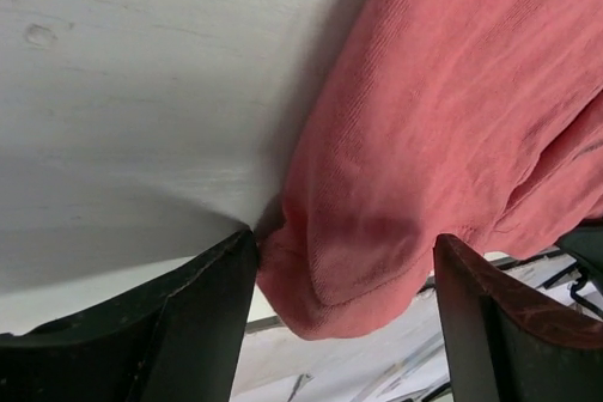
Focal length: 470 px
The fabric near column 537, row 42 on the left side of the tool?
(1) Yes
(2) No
(2) No
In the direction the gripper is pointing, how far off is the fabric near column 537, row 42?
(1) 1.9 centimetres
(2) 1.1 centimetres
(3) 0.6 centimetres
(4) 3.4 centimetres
(4) 3.4 centimetres
